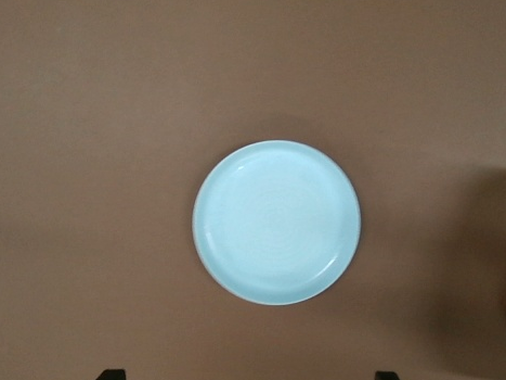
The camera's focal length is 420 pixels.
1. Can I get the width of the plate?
around 187 millimeters
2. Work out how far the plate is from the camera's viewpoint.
around 480 millimeters
